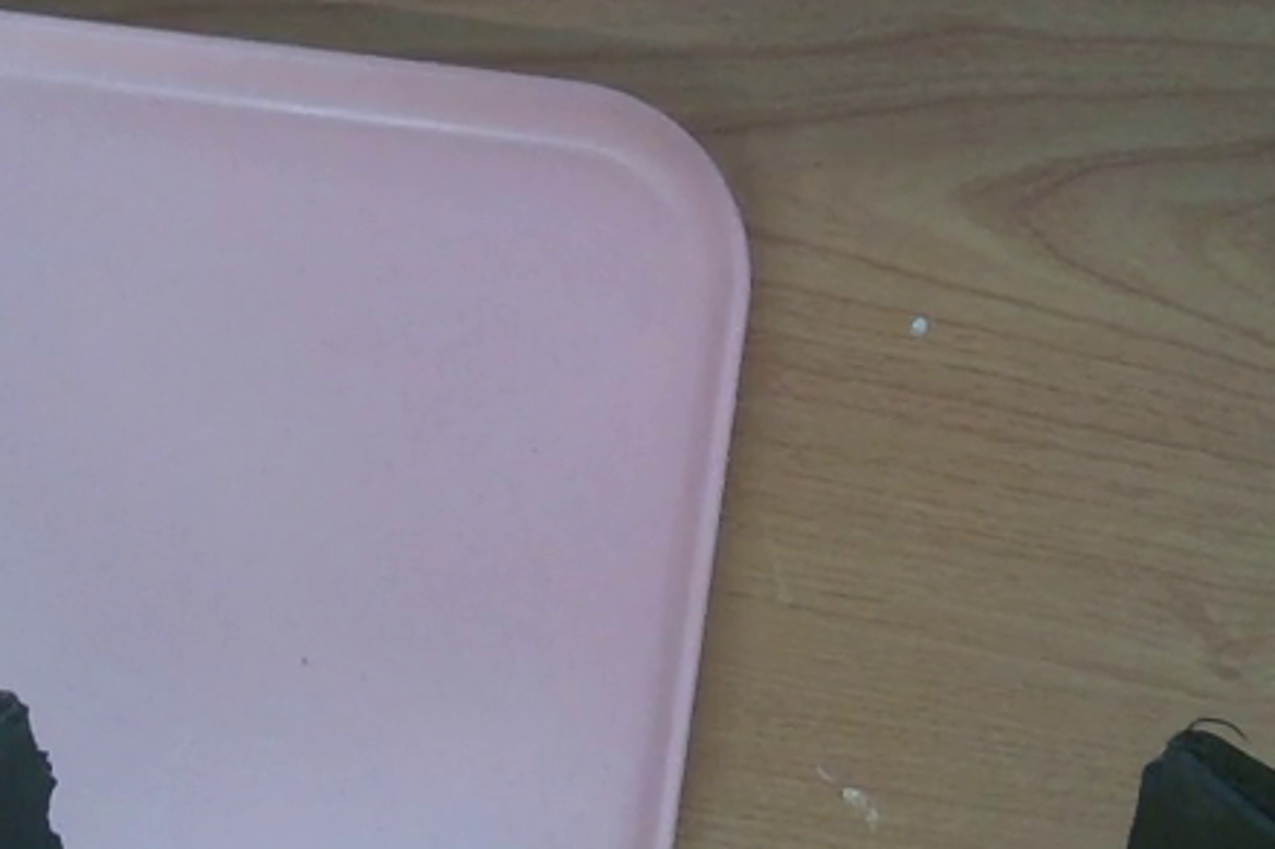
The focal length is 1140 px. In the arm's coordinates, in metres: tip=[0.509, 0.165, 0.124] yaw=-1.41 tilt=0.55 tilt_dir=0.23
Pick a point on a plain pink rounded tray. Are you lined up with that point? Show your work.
Plain pink rounded tray: pixel (247, 407)
Where the gripper would land: (630, 630)
Offset right in the image: about -0.071 m
Offset up in the image: about 0.040 m
Image right, in the arm's axes = (cos(yaw), sin(yaw)) = (cos(-1.41), sin(-1.41)) = (0.160, -0.987)
Image up, in the arm's axes = (-sin(yaw), cos(yaw)) = (0.987, 0.160)
Move = offset right * image right + offset up * image up = -0.071 * (0.160, -0.987) + 0.040 * (0.987, 0.160) = (0.028, 0.076) m
Goal = tip + move = (0.509, 0.165) + (0.028, 0.076) = (0.537, 0.241) m
Distance to move = sqrt(0.028^2 + 0.076^2) = 0.081 m
Lined up (within 0.02 m)? 0.081 >= 0.02, so no
